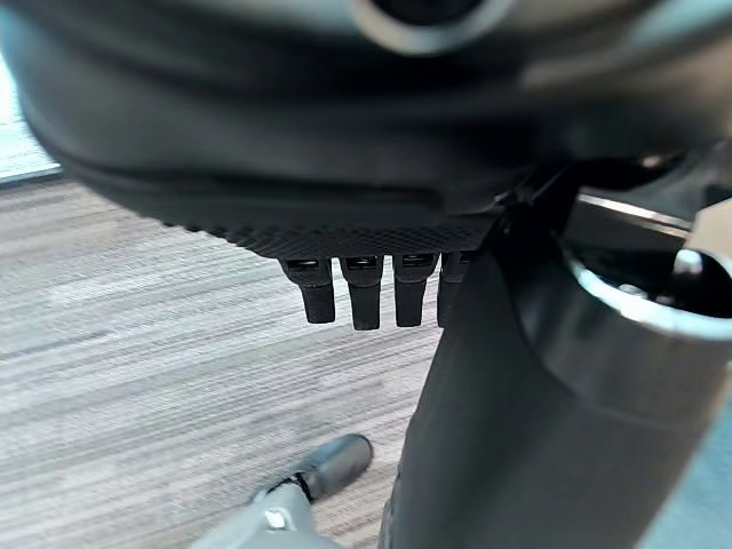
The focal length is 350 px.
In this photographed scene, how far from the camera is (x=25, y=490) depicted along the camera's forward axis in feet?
1.640

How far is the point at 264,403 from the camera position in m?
0.564

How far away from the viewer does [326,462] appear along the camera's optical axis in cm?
53.2

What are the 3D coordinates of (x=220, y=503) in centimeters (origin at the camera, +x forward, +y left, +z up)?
(52.9, 24.7, -32.9)

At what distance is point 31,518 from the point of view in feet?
1.623

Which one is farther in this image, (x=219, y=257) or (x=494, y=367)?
(x=219, y=257)

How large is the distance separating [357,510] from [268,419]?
0.672 ft

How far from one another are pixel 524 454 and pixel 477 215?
0.047 metres

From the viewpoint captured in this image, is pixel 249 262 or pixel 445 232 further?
pixel 249 262

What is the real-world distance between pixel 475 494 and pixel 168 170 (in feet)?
0.275

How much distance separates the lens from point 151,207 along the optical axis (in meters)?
0.065

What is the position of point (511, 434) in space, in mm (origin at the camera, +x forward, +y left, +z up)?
(64, -24, -27)

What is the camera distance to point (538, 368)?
0.192 ft

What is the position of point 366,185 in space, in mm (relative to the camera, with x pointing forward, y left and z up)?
(62, 3, 18)

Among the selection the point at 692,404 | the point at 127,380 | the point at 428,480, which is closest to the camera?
the point at 692,404

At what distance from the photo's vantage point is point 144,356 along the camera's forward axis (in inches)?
21.72

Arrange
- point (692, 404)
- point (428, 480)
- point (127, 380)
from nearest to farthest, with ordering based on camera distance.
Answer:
point (692, 404)
point (428, 480)
point (127, 380)

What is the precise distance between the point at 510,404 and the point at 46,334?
0.726m

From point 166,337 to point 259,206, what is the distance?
599 millimetres

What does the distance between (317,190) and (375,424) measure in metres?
0.577

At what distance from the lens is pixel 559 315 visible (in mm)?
56

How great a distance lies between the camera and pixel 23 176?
568 millimetres

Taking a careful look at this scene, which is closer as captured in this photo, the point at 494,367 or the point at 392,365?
the point at 494,367
